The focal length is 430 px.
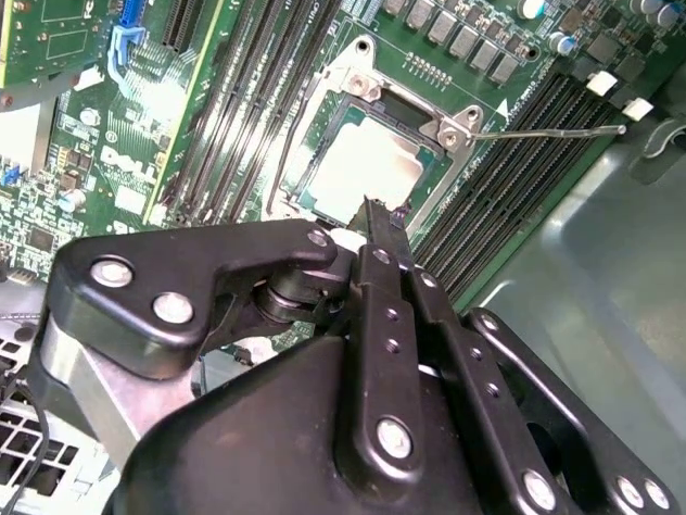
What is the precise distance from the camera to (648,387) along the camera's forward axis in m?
0.139

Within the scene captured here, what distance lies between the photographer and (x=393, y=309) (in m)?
0.096

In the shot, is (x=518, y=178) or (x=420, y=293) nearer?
(x=420, y=293)

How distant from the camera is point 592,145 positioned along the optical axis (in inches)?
7.55

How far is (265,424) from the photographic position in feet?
0.205

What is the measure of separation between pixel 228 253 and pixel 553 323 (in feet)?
0.502

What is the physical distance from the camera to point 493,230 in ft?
0.708

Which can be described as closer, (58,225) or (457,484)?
(457,484)

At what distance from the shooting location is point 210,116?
0.607ft

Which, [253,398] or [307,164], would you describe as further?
[307,164]

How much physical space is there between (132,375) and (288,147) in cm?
13.3

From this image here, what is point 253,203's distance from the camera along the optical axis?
0.693ft

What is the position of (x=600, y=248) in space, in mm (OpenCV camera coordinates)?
(111, -4, 183)

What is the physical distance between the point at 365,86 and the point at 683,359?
148 mm

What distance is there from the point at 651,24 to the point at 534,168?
6.9 centimetres

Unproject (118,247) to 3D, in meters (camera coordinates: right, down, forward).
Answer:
(-0.039, -0.002, 0.075)

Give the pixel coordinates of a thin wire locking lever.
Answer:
(550, 133)

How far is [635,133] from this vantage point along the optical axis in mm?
188
